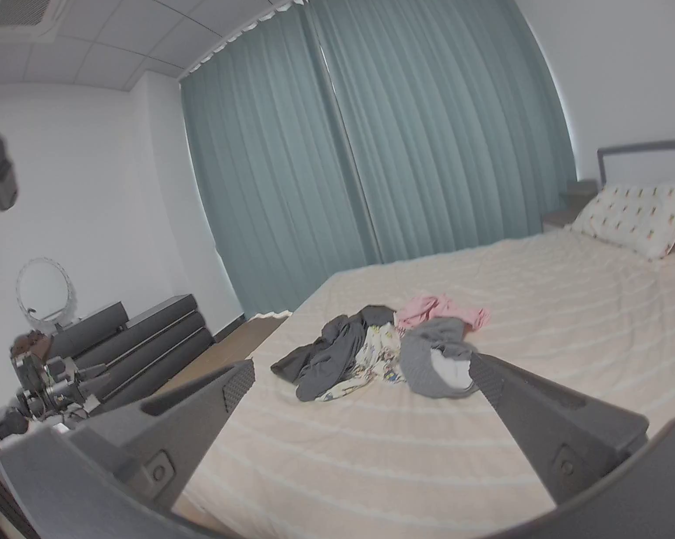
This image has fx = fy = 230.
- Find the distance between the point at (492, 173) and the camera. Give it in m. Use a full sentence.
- The z-distance from the camera to the point at (492, 173) is 1.29 m.
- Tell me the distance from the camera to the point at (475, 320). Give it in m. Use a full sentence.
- The depth at the point at (475, 320) is 0.58 m.
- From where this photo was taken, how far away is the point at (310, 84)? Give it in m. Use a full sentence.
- The depth at the point at (310, 84) is 1.46 m.
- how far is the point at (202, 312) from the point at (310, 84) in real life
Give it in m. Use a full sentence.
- The Euclidean distance from the point at (310, 84) to the point at (202, 312) measures 2.24 m.
